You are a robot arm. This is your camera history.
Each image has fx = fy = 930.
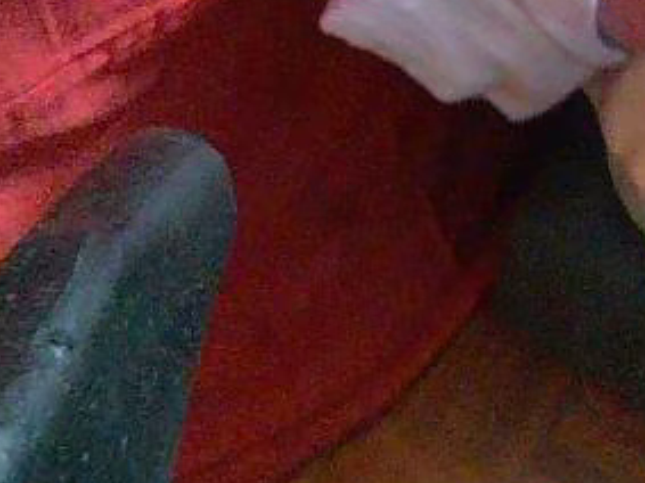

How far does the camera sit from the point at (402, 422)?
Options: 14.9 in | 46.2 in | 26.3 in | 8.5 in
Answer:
26.3 in
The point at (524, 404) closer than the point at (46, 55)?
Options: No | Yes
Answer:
No
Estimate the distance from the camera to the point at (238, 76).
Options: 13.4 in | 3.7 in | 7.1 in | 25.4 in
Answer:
13.4 in
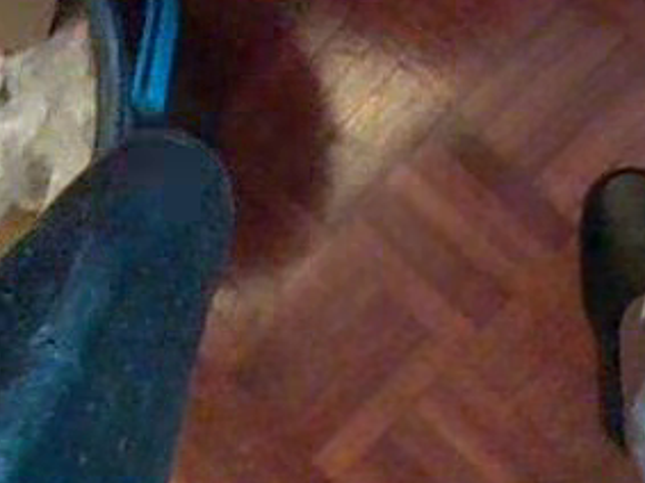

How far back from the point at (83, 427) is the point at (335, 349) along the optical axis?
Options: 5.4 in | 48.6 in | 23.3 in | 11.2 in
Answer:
23.3 in
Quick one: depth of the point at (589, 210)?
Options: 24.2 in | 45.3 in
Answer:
24.2 in
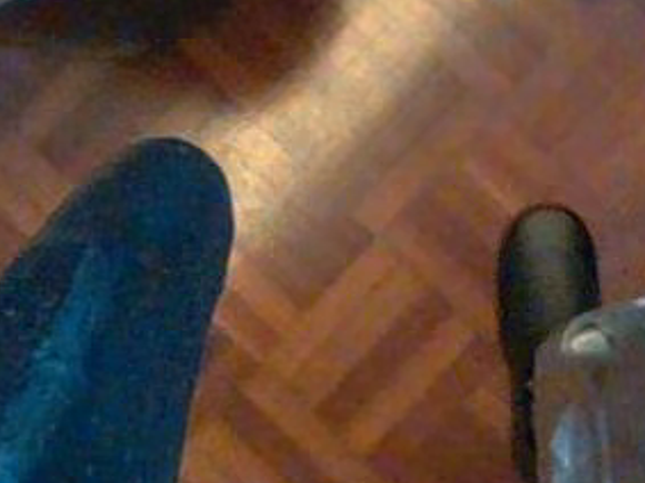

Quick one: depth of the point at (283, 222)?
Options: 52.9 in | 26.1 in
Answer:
26.1 in
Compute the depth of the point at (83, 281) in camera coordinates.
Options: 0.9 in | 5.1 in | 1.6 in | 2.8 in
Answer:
2.8 in
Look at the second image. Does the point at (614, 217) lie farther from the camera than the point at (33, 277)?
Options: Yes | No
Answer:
Yes
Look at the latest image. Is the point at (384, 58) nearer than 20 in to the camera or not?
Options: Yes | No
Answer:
No
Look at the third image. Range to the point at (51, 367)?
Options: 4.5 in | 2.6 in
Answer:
2.6 in
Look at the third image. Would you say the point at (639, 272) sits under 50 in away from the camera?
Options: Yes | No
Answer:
Yes
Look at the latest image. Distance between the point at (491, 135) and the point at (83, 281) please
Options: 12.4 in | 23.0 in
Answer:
23.0 in
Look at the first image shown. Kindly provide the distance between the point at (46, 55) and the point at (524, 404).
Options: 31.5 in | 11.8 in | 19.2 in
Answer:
19.2 in
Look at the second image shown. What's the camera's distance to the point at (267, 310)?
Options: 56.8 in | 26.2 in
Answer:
26.2 in
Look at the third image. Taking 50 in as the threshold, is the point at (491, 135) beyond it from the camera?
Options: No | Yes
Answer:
No
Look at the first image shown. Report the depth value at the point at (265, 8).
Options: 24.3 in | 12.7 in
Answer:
12.7 in
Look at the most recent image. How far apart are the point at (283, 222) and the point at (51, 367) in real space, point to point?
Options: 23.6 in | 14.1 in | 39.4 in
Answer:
23.6 in
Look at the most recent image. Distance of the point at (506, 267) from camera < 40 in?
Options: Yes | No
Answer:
Yes
